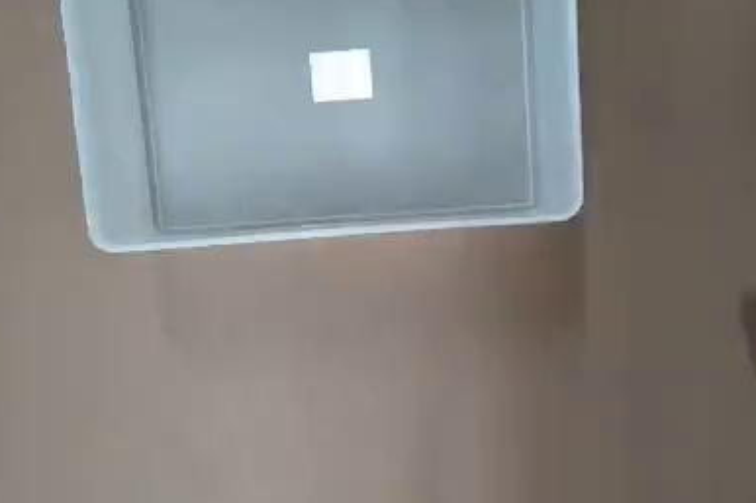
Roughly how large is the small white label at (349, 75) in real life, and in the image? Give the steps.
True size: about 4.5 cm
Edges: (312, 78), (371, 74)
Size in pixels = sqrt((371 - 312)^2 + (78 - 74)^2) = 59 px
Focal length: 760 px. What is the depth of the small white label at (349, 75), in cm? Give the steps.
Distance = focal length * true size / size in pixels = 760 * 4.5 / 59 = 58.0 cm
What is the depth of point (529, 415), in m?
0.615
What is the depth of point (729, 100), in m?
0.581
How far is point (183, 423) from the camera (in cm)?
61.1
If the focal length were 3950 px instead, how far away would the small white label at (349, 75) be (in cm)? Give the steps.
Distance = focal length * true size / size in pixels = 3950 * 4.5 / 59 = 301.3 cm
